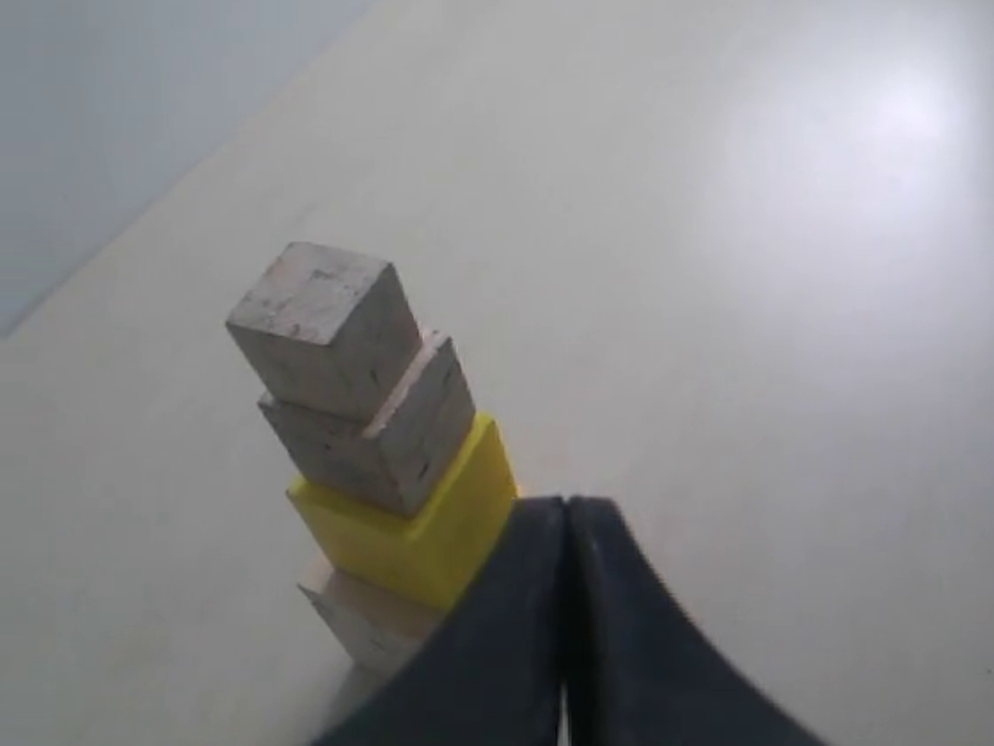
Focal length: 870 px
How wide is the small greyish-beige cube at (325, 329) from the gripper's point of view (m)? Return JSON. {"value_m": 0.054}
Who is nearer to the camera, the small greyish-beige cube at (325, 329) or the yellow cube at (423, 556)? Return JSON. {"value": "small greyish-beige cube"}
Need depth of the tan cube at (380, 627) from the camera. Use m. Return JSON. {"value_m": 0.357}
